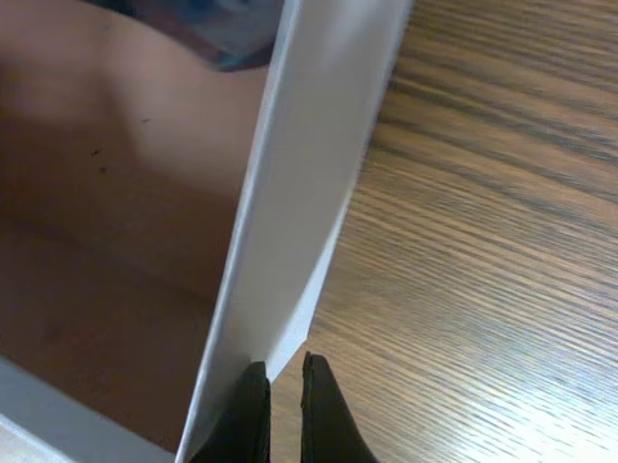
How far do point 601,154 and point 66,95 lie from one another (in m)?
0.21

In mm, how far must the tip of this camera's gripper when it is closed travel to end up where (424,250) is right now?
78

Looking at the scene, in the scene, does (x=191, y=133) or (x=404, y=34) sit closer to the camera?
(x=404, y=34)

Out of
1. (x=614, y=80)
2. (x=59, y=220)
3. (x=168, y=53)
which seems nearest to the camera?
(x=614, y=80)

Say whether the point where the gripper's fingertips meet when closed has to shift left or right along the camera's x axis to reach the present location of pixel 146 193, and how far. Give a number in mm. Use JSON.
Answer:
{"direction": "left", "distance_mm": 63}

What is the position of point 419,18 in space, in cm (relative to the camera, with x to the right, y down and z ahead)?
(3.6, -7.0, 13.9)

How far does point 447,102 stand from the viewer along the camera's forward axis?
0.14 m

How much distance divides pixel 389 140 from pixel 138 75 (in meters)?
0.11

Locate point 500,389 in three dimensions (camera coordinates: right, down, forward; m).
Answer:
(0.065, 0.054, 0.149)

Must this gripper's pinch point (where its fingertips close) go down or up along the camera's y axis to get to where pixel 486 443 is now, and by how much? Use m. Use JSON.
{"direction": "down", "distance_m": 0.040}

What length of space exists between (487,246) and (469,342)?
0.03 metres

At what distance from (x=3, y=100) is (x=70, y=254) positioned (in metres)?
0.09

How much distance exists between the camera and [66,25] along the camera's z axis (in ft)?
0.58

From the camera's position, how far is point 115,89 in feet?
0.57

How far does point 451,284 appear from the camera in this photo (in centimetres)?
14.8

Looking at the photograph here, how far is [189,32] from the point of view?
0.524 feet

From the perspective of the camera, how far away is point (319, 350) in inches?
6.51

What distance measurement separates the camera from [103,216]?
186 millimetres

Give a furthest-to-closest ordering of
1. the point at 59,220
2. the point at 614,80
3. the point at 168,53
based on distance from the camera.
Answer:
the point at 59,220 → the point at 168,53 → the point at 614,80

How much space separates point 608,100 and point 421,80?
0.173 ft

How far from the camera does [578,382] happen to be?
0.467ft

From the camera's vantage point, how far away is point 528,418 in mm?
148

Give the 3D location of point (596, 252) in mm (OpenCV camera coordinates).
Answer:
(88, 6, 136)

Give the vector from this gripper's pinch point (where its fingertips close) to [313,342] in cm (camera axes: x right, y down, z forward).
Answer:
(1.0, 0.9, 7.1)

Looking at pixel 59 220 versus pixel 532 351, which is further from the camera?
pixel 59 220

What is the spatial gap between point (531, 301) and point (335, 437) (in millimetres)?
106
